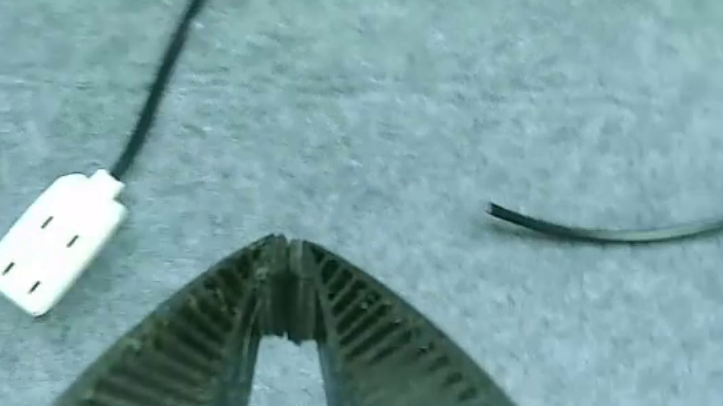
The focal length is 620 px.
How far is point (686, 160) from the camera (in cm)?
27.9
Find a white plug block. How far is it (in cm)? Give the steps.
Pixel: (68, 223)
Edge pixels: (7, 298), (109, 175)
Span in pixels = sqrt((109 - 7)^2 + (298 - 175)^2) = 160 px
True span: about 6.2 cm
Distance from the camera = focal length * true span / span in pixels = 620 * 6.2 / 160 = 24.0 cm
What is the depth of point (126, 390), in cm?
8.7
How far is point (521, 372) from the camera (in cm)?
27.7
